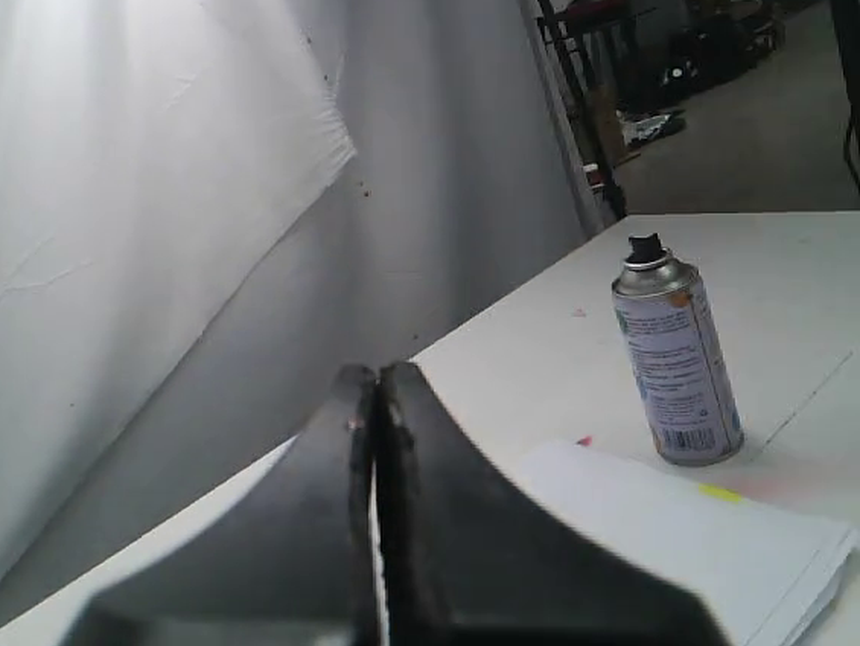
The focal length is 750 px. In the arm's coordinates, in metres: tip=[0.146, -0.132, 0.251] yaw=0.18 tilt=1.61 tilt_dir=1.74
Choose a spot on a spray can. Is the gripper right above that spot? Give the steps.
Spray can: at (676, 361)
Where the gripper would land: below the image
Offset right in the image: about 0.144 m
Offset up in the image: about 0.351 m
Image right, in the arm's axes = (cos(yaw), sin(yaw)) = (cos(0.18), sin(0.18)) = (0.984, 0.179)
Image up, in the arm's axes = (-sin(yaw), cos(yaw)) = (-0.179, 0.984)
Move = offset right * image right + offset up * image up = 0.144 * (0.984, 0.179) + 0.351 * (-0.179, 0.984) = (0.079, 0.371) m
Goal = tip + move = (0.146, -0.132) + (0.079, 0.371) = (0.225, 0.239) m
Distance to move = sqrt(0.079^2 + 0.371^2) = 0.379 m
Lined up (within 0.02 m)? 0.379 >= 0.02, so no
